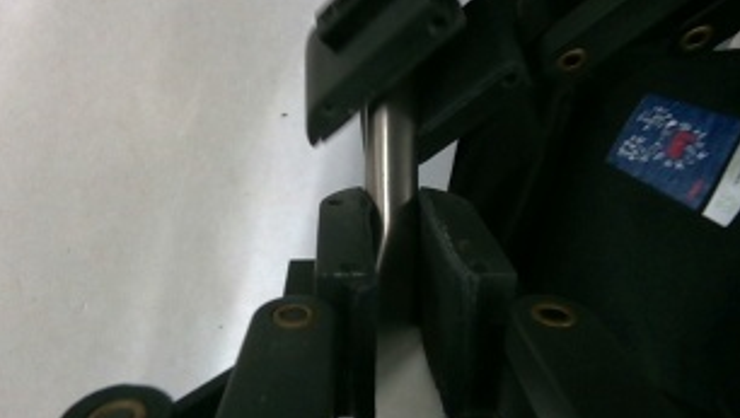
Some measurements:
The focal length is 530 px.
Q: distance camera the metal rod near <388, 155>
Report lengths in m.
A: 0.093
Q: distance camera the spot at pixel <262, 363>
Report lengths in m.
A: 0.058
Q: distance camera the spot at pixel <274, 216>
Report lengths in m.
A: 0.166
